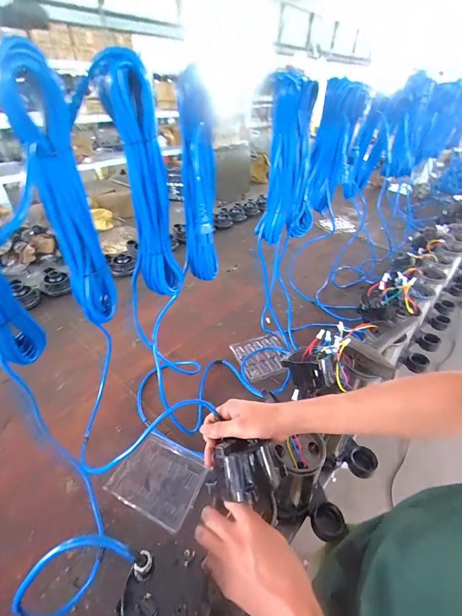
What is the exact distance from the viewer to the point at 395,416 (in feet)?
1.279

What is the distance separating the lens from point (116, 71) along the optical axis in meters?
0.340

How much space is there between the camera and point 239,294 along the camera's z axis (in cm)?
119.5

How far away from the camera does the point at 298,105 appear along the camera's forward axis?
2.019 ft

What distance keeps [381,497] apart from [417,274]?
0.776m

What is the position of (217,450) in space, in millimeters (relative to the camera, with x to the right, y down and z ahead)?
(-18, 197, 405)

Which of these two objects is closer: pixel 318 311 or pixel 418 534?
pixel 418 534

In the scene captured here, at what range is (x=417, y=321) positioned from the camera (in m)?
0.755

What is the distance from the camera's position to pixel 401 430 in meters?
0.389

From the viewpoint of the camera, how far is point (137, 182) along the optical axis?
426 mm

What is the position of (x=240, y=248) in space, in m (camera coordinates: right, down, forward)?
(0.052, -0.317, 1.554)

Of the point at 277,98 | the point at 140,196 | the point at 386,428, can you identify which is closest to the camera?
the point at 386,428

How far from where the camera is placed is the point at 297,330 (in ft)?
3.274

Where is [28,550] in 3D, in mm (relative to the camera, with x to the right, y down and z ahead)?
(-359, 428, 520)

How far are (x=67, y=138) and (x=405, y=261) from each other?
1.232 meters

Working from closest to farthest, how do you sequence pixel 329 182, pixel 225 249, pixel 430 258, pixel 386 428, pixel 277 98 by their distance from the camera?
pixel 386 428 → pixel 277 98 → pixel 329 182 → pixel 430 258 → pixel 225 249

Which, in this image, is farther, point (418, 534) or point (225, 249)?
point (225, 249)

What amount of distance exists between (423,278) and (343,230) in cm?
86.2

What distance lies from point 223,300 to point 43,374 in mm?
643

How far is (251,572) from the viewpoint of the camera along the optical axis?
32.6cm

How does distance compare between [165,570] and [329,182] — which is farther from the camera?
[329,182]

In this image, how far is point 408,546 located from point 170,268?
486 mm

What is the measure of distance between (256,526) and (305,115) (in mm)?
787
